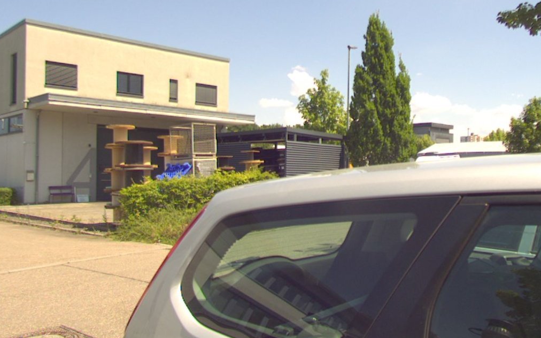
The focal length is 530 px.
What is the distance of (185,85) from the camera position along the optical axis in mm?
33625

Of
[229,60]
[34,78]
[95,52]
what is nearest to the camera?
[34,78]

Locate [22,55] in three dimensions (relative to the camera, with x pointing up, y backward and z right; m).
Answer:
(5.63, -28.06, -12.61)

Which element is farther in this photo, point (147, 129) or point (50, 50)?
point (147, 129)

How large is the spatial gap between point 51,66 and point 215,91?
33.6 ft

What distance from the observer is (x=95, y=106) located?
26.9m

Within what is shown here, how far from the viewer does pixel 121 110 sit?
2773 cm

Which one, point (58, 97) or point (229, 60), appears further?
point (229, 60)

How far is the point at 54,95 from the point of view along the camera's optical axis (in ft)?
93.6

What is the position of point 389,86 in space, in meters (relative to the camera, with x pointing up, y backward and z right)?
(4.02, -26.34, 5.97)

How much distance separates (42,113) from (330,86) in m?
17.4

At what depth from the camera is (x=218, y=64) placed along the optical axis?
35.3 meters

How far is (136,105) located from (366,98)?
11.9 meters

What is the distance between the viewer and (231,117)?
32.2m

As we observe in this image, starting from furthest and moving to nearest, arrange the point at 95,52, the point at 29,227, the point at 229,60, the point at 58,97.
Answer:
the point at 229,60 → the point at 95,52 → the point at 58,97 → the point at 29,227

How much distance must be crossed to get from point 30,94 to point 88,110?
127 inches

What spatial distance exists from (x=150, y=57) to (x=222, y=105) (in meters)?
5.65

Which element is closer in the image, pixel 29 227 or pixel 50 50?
pixel 29 227

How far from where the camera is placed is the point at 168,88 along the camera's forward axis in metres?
32.8

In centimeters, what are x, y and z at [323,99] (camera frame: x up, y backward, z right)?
(424, -3360, 336)

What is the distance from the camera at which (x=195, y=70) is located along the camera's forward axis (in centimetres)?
3407

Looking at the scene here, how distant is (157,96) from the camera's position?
32.3 meters

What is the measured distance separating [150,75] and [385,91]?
14.2 meters
